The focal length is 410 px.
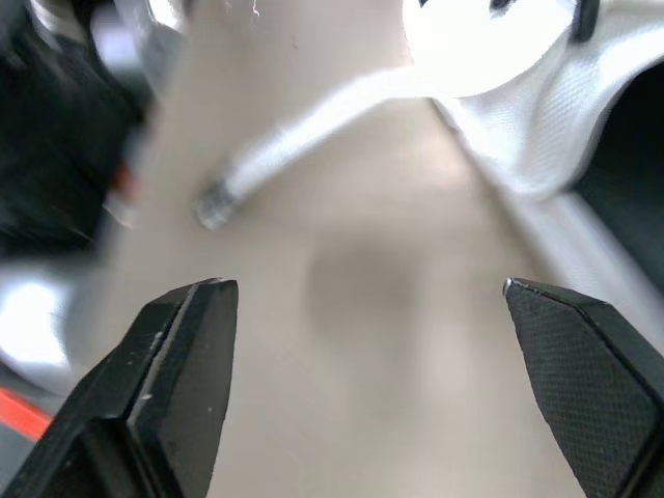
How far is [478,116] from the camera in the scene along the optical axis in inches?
5.78

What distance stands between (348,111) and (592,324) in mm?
116

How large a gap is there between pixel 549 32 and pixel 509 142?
37mm

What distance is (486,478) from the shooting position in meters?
0.10

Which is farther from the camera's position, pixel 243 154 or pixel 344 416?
pixel 243 154

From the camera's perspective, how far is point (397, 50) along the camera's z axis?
17.5 cm

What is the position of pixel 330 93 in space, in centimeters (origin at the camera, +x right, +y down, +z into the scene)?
(-0.1, -6.2, 16.0)

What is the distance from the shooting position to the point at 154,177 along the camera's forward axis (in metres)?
0.14

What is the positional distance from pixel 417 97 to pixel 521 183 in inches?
2.19

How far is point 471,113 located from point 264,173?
0.08 m

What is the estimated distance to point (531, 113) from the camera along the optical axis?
12.1cm

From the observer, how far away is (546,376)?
82 mm

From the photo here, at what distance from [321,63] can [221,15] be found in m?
0.06

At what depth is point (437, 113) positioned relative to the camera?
160 millimetres

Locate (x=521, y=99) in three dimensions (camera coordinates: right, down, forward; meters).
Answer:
(0.058, -0.047, 0.123)

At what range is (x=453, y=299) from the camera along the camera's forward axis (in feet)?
0.42

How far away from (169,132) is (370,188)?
3.02 inches

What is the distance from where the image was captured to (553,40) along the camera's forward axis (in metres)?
0.10

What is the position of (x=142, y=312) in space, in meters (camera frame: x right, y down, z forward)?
(-0.033, 0.011, 0.072)
